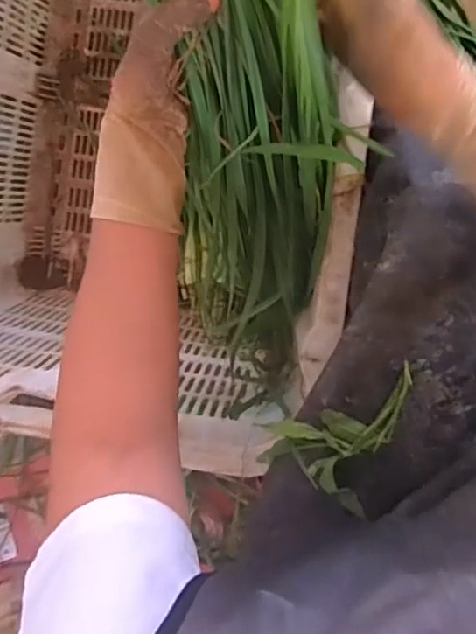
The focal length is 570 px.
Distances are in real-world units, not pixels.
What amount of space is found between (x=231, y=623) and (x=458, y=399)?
0.814 feet

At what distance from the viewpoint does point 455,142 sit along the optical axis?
0.30 metres

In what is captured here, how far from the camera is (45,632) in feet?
0.95

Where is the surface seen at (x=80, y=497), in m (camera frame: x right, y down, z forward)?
(-0.088, 0.095, 0.355)

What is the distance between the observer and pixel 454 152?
303mm

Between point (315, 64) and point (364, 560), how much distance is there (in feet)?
0.82

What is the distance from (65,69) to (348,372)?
2.151 ft

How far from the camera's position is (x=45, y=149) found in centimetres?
82.1

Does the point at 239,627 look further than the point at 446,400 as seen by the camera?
No

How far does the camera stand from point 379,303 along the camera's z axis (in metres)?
0.40

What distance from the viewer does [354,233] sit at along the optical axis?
0.44 metres

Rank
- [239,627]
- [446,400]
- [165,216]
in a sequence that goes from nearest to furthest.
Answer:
[239,627] → [165,216] → [446,400]

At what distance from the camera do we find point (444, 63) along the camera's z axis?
0.919 feet

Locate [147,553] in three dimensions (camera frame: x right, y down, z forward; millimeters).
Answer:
(-43, 108, 312)

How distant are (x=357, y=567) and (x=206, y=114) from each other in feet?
0.92

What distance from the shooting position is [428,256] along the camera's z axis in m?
0.40

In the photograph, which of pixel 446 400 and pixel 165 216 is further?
pixel 446 400

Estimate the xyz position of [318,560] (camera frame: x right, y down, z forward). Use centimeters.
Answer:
(3.6, 10.1, 28.0)

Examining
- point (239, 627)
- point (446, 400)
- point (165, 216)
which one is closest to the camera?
point (239, 627)

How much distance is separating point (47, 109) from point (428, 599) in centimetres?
77.4

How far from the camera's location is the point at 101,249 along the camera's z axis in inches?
15.08

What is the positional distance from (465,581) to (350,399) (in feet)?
0.53
